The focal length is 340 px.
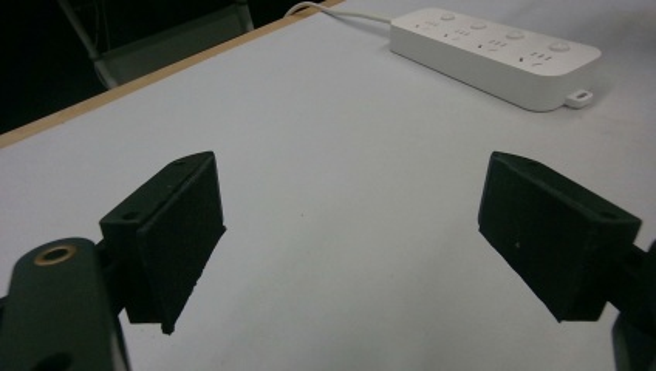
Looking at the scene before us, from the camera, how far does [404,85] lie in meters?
0.330

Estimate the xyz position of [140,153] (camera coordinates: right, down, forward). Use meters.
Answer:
(-0.173, -0.029, 0.307)

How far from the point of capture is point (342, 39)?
445 millimetres

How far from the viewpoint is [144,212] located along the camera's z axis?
0.070 metres

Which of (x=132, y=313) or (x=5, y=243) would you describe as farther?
(x=5, y=243)

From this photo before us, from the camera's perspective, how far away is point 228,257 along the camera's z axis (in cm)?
20.5

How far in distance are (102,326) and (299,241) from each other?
15.7 cm

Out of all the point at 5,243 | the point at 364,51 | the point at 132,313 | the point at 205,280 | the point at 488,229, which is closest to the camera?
the point at 132,313

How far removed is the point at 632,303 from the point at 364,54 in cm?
37.8

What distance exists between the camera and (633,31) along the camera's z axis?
0.343 m

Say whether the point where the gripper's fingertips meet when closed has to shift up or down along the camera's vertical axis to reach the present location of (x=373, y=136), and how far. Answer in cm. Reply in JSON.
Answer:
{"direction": "up", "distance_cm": 4.2}

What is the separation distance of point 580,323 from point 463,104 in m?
0.195

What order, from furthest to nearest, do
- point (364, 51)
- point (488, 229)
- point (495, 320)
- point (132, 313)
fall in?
point (364, 51), point (495, 320), point (488, 229), point (132, 313)

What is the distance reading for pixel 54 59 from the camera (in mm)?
1810

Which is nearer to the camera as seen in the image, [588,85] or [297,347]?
[297,347]

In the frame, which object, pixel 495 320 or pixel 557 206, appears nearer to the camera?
pixel 557 206

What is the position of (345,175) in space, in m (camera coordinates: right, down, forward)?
(0.013, -0.008, 0.244)

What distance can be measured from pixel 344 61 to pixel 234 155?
0.627 ft

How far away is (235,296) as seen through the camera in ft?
0.603

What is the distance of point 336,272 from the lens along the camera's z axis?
0.609 feet

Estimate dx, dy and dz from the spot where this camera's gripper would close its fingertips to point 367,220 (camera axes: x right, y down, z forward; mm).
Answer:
(15, 20, 98)

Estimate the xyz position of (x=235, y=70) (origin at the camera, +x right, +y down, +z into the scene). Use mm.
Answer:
(-115, -144, 418)

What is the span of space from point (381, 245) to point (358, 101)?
17.0 cm

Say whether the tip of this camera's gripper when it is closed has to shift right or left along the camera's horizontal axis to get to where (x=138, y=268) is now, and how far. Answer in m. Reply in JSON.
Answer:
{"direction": "left", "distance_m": 0.049}

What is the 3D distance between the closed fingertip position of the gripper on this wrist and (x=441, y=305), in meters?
0.089

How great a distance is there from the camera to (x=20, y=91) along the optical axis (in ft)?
5.612

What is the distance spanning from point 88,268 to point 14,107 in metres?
2.252
